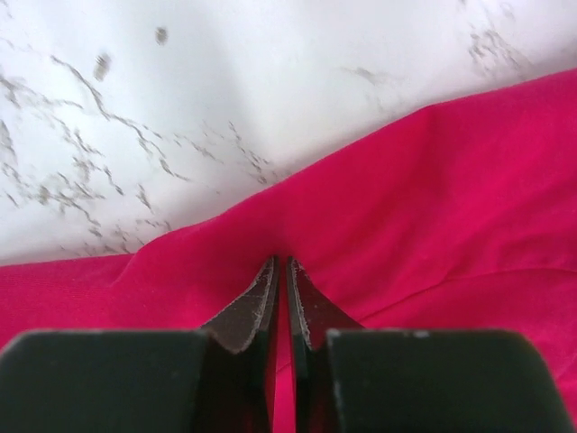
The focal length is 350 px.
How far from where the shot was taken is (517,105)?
13.9 cm

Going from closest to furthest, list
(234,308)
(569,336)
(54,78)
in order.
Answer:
(234,308) < (54,78) < (569,336)

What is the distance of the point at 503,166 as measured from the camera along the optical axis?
0.14 meters

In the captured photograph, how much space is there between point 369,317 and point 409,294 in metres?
0.02

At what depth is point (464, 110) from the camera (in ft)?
0.46

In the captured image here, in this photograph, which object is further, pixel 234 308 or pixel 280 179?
pixel 280 179

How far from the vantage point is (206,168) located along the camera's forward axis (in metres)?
0.15

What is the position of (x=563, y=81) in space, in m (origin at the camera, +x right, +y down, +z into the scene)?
(0.112, -0.055, 0.140)

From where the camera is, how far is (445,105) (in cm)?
14.1

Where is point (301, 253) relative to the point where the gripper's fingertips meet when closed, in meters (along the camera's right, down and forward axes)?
(0.008, -0.006, -0.005)

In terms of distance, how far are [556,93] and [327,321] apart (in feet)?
0.45

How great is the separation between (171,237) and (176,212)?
1.4 cm

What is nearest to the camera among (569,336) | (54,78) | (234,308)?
(234,308)

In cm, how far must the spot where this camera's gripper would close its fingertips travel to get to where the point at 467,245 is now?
8.0

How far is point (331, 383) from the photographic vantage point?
32mm

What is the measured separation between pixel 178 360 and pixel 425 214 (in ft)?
0.43

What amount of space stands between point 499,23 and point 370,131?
70 mm

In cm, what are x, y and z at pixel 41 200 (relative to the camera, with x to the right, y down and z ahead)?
(-10.0, -0.7, 14.3)

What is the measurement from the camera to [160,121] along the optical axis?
141mm

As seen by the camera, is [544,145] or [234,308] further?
[544,145]

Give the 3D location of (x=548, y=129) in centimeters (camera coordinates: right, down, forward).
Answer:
(10.6, -3.6, 14.1)

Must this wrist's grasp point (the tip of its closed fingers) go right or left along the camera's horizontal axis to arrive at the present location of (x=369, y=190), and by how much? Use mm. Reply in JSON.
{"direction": "right", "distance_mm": 35}

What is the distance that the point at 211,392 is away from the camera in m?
0.03

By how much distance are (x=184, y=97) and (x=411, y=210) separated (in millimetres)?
103

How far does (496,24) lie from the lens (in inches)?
5.71

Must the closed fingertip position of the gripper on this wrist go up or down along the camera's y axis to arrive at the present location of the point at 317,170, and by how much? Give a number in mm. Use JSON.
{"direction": "up", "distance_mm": 39}
